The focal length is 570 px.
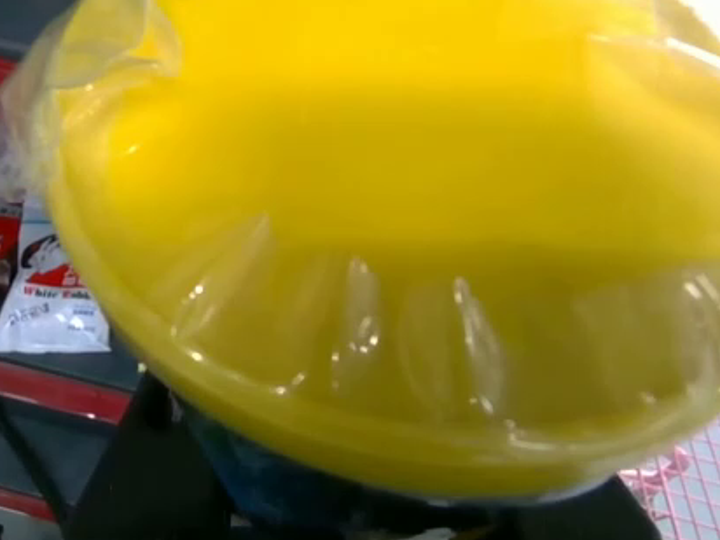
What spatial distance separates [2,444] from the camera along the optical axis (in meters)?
0.914

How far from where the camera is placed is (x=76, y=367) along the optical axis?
623 mm

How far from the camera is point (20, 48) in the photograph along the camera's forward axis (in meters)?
0.296

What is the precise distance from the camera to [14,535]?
89.5 centimetres

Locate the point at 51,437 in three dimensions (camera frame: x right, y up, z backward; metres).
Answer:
(-0.539, -0.295, -0.939)

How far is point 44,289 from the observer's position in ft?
2.092

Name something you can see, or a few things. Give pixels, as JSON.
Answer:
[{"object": "yellow-lidded can", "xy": [425, 193]}]

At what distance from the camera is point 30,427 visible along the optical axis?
3.087 ft

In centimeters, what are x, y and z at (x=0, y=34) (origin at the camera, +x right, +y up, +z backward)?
(-20.2, 13.4, -30.1)

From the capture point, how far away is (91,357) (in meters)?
0.630

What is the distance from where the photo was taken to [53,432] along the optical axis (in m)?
0.945
